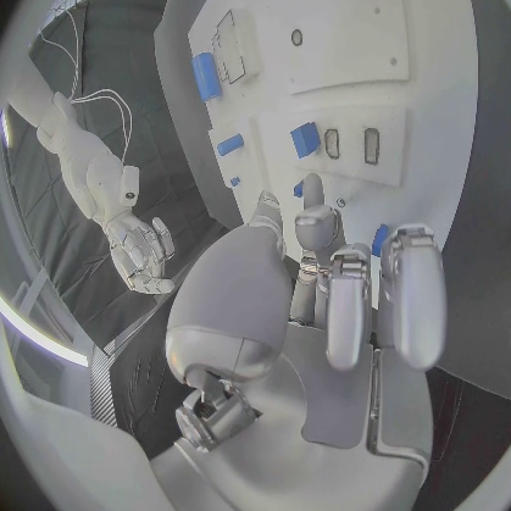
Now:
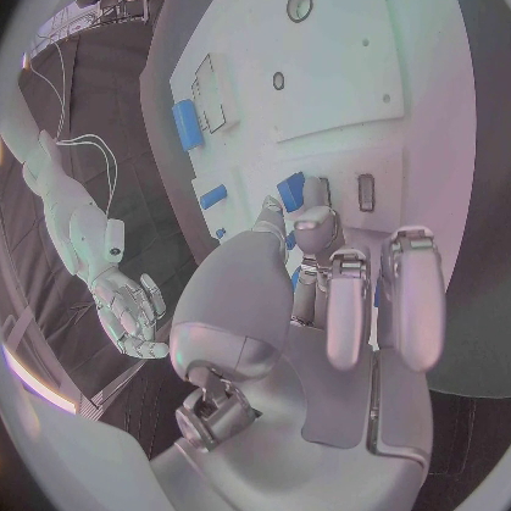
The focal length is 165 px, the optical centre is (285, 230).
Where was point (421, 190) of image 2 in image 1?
[423, 151]
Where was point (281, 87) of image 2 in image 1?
[299, 43]
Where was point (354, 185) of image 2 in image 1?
[361, 138]
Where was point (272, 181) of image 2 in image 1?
[286, 129]
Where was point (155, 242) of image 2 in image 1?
[168, 194]
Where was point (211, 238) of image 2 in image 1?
[225, 187]
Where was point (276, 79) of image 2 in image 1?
[294, 36]
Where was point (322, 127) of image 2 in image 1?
[334, 82]
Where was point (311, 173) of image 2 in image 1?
[322, 124]
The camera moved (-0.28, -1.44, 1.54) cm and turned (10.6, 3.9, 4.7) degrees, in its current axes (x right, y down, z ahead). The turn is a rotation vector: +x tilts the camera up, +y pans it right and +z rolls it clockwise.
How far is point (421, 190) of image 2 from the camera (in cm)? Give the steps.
Match in image 1: (423, 151)
Lens distortion: too large to triangulate
Depth by eye: about 9.1 cm
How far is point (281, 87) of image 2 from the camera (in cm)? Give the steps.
Match in image 1: (299, 43)
Lens distortion: too large to triangulate
Depth by eye: about 11.5 cm
